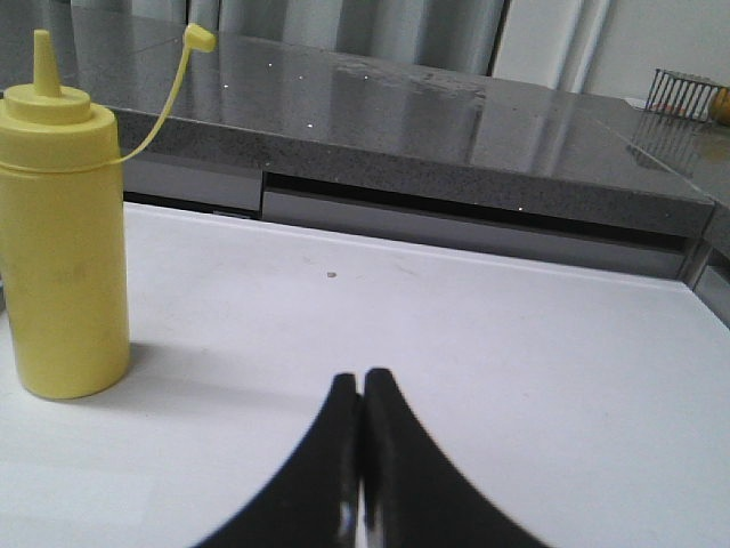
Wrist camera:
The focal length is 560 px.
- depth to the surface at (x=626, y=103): 1.033 m.
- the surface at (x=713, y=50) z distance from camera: 1.088 m.
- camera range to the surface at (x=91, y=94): 0.567 m.
